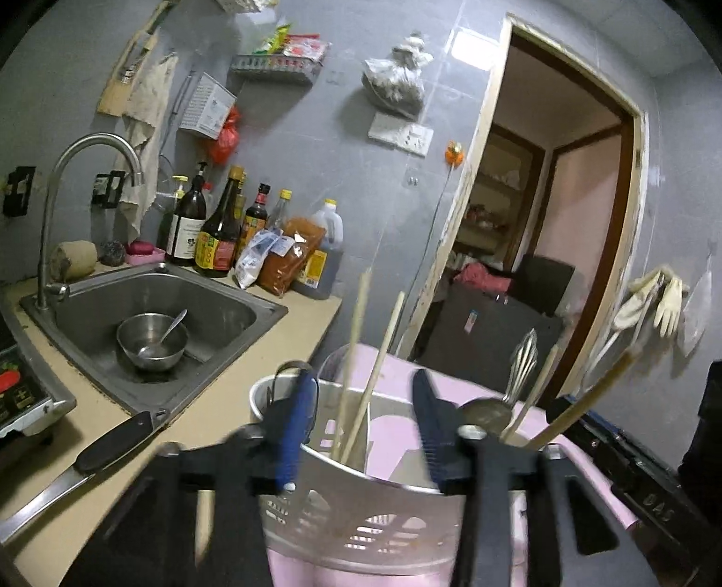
The photo places the spot at (275, 361) at a depth of 390 millimetres.
The Euclidean distance from the white utensil holder located at (358, 508) to the spot at (275, 361) measures 300 millimetres.
From the lens, the white utensil holder located at (358, 508) is about 115 millimetres away.
